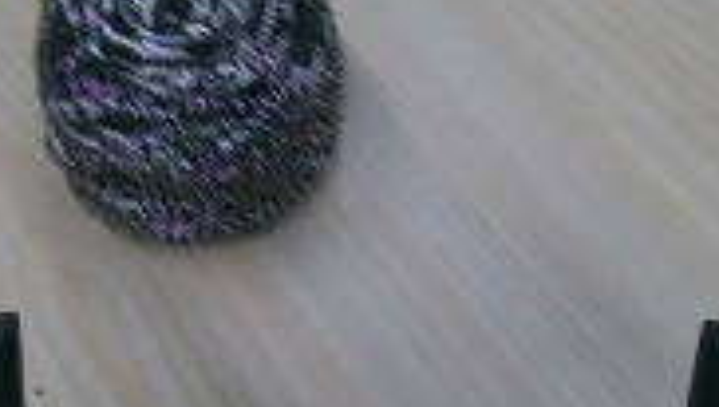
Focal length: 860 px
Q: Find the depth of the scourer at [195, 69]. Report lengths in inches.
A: 5.9 in
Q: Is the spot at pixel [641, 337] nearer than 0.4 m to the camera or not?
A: yes
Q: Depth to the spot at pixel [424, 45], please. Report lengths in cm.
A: 20.3 cm
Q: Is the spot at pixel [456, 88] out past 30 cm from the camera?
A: no
